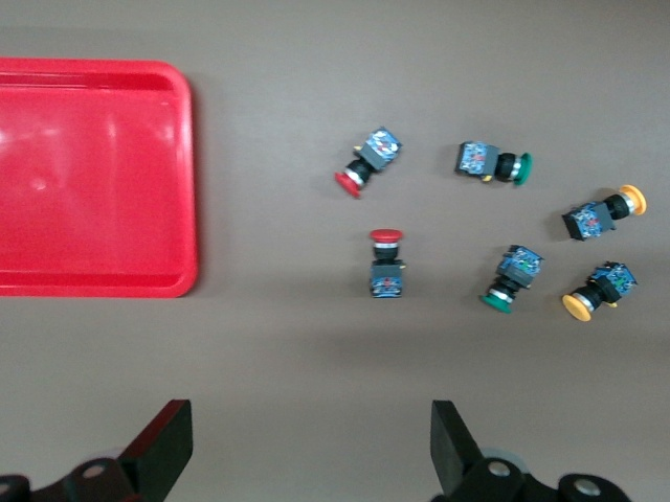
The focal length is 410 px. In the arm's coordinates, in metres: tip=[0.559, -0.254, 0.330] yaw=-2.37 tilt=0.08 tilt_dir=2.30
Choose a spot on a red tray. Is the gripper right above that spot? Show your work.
Red tray: pixel (94, 178)
Spot straight below the gripper: (330, 259)
Gap right in the image ≈ -0.277 m
Gap up in the image ≈ 0.104 m
Image right, in the arm's axes = (cos(yaw), sin(yaw)) = (cos(-2.37), sin(-2.37)) = (-0.717, -0.697)
Image up, in the arm's axes = (-sin(yaw), cos(yaw)) = (0.697, -0.717)
Move = gap right · image right + gap up · image up = -0.277 · (-0.717, -0.697) + 0.104 · (0.697, -0.717) = (0.271, 0.119) m
New position = tip + move = (0.559, -0.254) + (0.271, 0.119) = (0.830, -0.135) m
Length of the move = √(0.271² + 0.119²) = 0.296 m
Lined up (within 0.02 m)? 0.296 ≥ 0.02, so no
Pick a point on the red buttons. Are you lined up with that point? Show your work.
Red buttons: pixel (370, 163)
Spot straight below the gripper: (330, 259)
Gap right in the image ≈ 0.047 m
Gap up in the image ≈ 0.112 m
Image right, in the arm's axes = (cos(yaw), sin(yaw)) = (cos(-2.37), sin(-2.37)) = (-0.717, -0.697)
Image up, in the arm's axes = (-sin(yaw), cos(yaw)) = (0.697, -0.717)
Move = gap right · image right + gap up · image up = 0.047 · (-0.717, -0.697) + 0.112 · (0.697, -0.717) = (0.044, -0.113) m
New position = tip + move = (0.559, -0.254) + (0.044, -0.113) = (0.603, -0.367) m
Length of the move = √(0.044² + (-0.113)²) = 0.121 m
Lined up (within 0.02 m)? 0.121 ≥ 0.02, so no
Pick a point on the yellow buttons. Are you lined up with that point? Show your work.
Yellow buttons: pixel (599, 218)
Spot straight below the gripper: (330, 259)
Gap right in the image ≈ 0.312 m
Gap up in the image ≈ 0.045 m
Image right, in the arm's axes = (cos(yaw), sin(yaw)) = (cos(-2.37), sin(-2.37)) = (-0.717, -0.697)
Image up, in the arm's axes = (-sin(yaw), cos(yaw)) = (0.697, -0.717)
Move = gap right · image right + gap up · image up = 0.312 · (-0.717, -0.697) + 0.045 · (0.697, -0.717) = (-0.192, -0.250) m
New position = tip + move = (0.559, -0.254) + (-0.192, -0.250) = (0.367, -0.504) m
Length of the move = √((-0.192)² + (-0.250)²) = 0.315 m
Lined up (within 0.02 m)? 0.315 ≥ 0.02, so no
